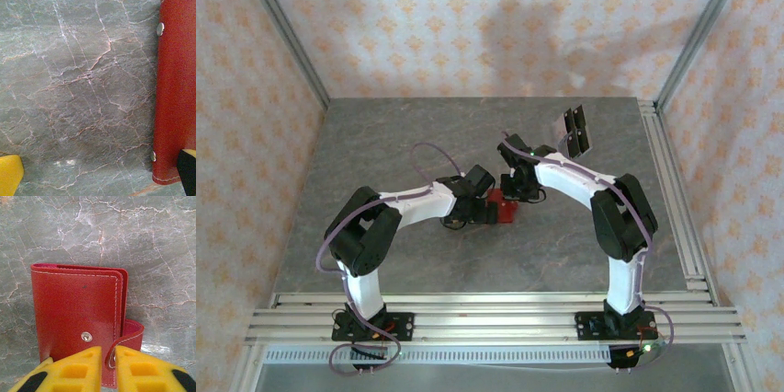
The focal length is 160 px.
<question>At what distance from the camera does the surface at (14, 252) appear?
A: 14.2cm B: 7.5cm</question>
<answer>A</answer>
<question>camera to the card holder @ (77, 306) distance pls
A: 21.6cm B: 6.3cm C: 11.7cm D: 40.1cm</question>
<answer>C</answer>
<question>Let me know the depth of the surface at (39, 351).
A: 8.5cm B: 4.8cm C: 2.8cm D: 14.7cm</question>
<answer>D</answer>
